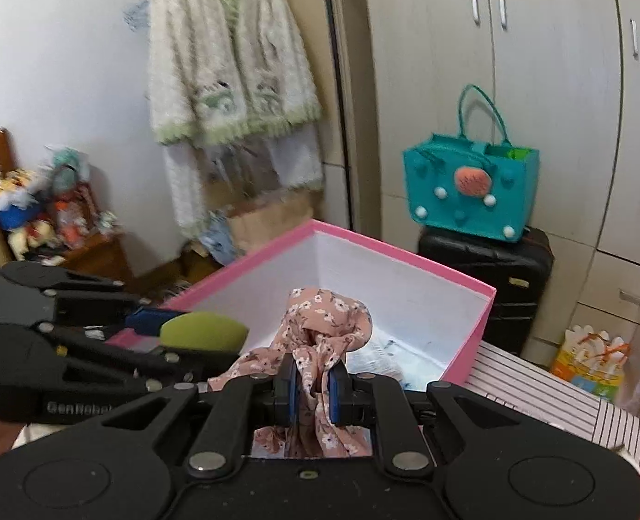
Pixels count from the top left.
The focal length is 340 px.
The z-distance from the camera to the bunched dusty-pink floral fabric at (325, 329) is 14.9 centimeters.
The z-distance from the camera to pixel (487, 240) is 77.3 centimeters.
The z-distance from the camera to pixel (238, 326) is 19.7 centimeters.
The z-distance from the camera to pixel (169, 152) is 96.9 centimeters.
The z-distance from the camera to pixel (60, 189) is 106.7 centimeters.
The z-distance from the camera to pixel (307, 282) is 39.7 centimeters.
